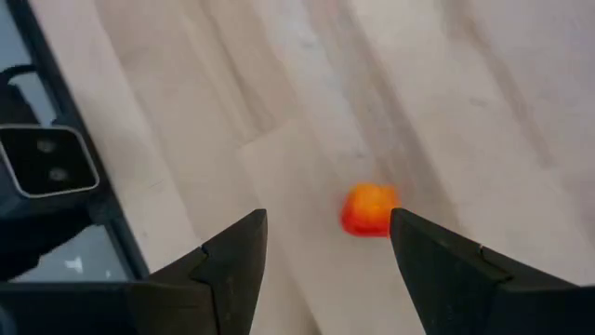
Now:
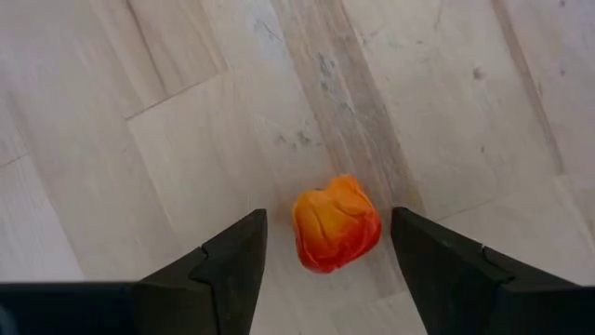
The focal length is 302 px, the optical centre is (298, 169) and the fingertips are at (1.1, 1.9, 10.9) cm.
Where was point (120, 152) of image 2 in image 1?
[232, 169]
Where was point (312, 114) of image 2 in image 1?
[364, 139]
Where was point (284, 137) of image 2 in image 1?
[344, 154]
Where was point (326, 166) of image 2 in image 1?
[375, 170]
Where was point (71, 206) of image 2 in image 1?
[200, 207]
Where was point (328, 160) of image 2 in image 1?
[376, 166]
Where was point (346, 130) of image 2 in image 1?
[388, 146]
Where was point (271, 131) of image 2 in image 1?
[335, 151]
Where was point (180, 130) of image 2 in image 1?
[272, 153]
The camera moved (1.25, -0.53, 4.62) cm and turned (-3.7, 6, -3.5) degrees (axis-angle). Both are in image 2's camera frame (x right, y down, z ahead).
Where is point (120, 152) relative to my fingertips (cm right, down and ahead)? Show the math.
Same point in image 1: (232, 169)
Lens distortion: small
Corrected for the turn = (232, 169) rotated by (3.7, -6, 3.5) degrees = (198, 144)
Parallax in x = 198 - 120 = 78 px
Pixels from centre = 198 - 298 = -100 px
Depth = (focal length · move right - pixels from centre · move ahead) / parallax = (302 · 1.25 - (-100) · 4.62) / 78 = (377.5 - (-462)) / 78 = 839.5 / 78 = 10.8 cm
Right of the camera = (x - centre x) · depth / focal length = (120 - 298) · 10.8 / 302 = -6.4 cm
Down from the camera = (y - centre y) · depth / focal length = (152 - 169) · 10.8 / 302 = -0.6 cm
From the fingertips = (right, down, depth) - fingertips = (-6.4, -0.6, 10.8) - (1.1, 1.9, 10.9) = (-7.5, -2.5, -0.1) cm
Is that point where the fingertips would close? no
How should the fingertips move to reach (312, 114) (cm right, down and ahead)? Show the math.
Same point in image 1: (364, 139)
Lens distortion: small
Corrected for the turn = (364, 139) rotated by (3.7, -6, 3.5) degrees = (334, 123)
Parallax in x = 334 - 312 = 22 px
Pixels from centre = 334 - 298 = 36 px
Depth = (focal length · move right - pixels from centre · move ahead) / parallax = (302 · 1.25 - 36 · 4.62) / 22 = (377.5 - 166.32) / 22 = 211.18 / 22 = 9.6 cm
Right of the camera = (x - centre x) · depth / focal length = (312 - 298) · 9.6 / 302 = 0.4 cm
Down from the camera = (y - centre y) · depth / focal length = (114 - 169) · 9.6 / 302 = -1.7 cm
From the fingertips = (right, down, depth) - fingertips = (0.4, -1.7, 9.6) - (1.1, 1.9, 10.9) = (-0.7, -3.6, -1.3) cm
Is that point where the fingertips would close? no
